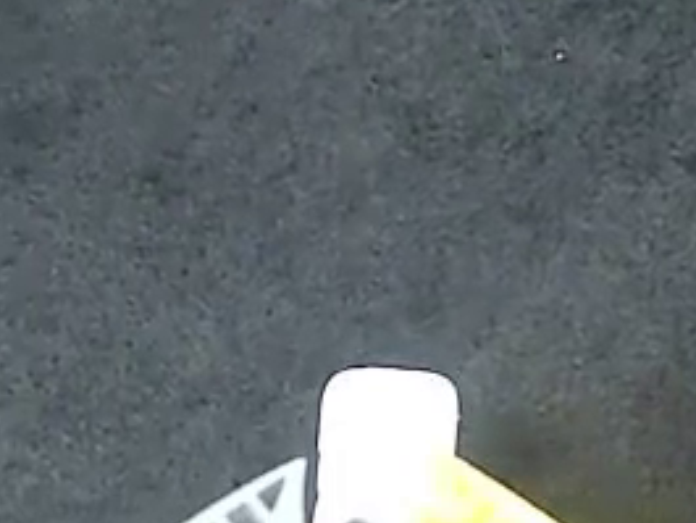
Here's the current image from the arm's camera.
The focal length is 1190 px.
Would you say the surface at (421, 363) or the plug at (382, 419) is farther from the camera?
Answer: The surface at (421, 363)
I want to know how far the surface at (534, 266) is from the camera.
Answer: 17.5 cm
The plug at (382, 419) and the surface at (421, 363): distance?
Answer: 4.1 cm
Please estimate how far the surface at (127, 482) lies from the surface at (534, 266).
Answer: 6.6 cm
